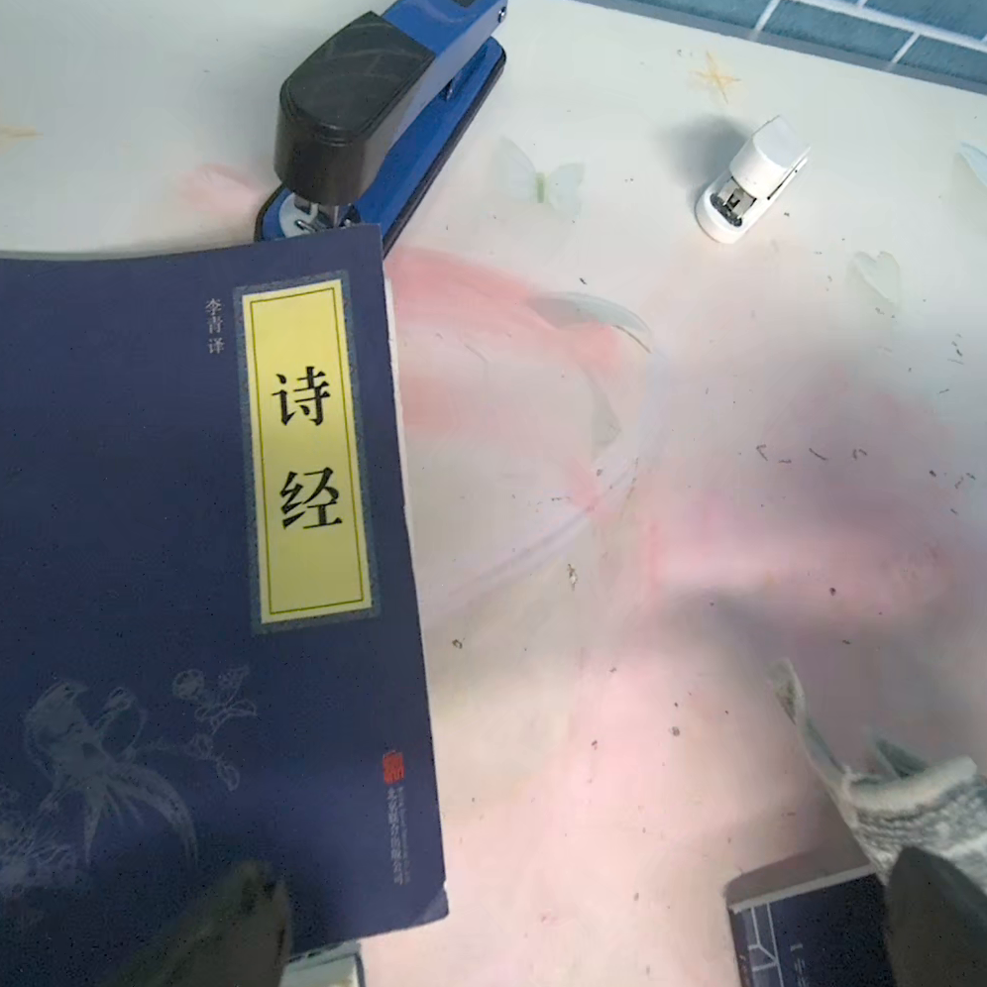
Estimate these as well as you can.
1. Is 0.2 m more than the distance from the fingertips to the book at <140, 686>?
Yes
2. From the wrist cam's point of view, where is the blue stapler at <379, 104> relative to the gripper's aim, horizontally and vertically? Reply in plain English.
0.062 m to the left and 0.094 m up, roughly.
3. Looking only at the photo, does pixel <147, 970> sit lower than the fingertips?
Yes.
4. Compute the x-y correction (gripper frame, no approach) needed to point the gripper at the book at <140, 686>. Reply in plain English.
To center the book at <140, 686> on the tool axis, the gripper moves 0.114 m to the left and 0.030 m down.
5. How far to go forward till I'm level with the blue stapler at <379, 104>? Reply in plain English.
About 0.163 m, forward only.
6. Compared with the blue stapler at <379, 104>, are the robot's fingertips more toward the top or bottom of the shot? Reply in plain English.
The robot's fingertips are nearer the bottom of the shot than the blue stapler at <379, 104>.
